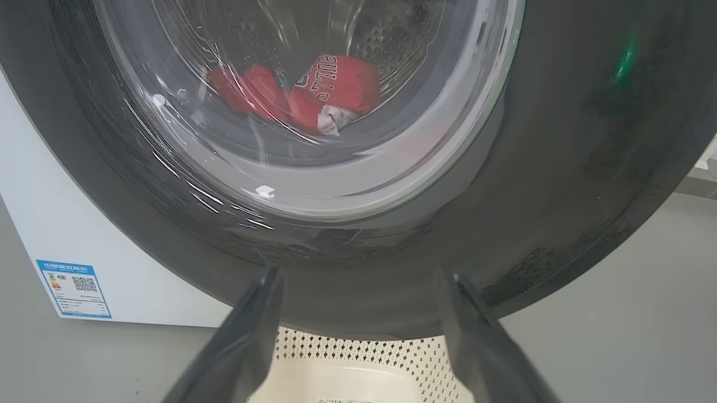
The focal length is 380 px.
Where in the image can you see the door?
(560,138)

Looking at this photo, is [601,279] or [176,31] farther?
[601,279]

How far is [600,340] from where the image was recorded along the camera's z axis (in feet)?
2.38

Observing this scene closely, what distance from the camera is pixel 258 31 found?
429 millimetres

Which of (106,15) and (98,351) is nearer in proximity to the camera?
(106,15)

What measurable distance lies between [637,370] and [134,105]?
2.968ft

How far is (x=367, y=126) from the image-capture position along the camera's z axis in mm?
436

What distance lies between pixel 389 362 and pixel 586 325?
461mm

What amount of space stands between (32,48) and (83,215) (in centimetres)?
19.1

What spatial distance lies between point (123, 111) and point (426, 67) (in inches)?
11.42

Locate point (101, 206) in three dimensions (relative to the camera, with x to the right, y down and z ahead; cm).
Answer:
(-25.1, 0.5, 36.7)

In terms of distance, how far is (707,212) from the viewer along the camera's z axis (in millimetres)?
1369

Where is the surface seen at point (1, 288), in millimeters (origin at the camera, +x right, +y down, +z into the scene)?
(-563, 136, 567)

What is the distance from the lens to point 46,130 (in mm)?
337

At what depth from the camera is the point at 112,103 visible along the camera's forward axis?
13.51 inches

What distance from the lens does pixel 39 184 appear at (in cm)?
39.9

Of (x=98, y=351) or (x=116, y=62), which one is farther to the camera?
(x=98, y=351)

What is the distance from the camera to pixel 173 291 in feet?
1.65

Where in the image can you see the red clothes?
(306, 94)
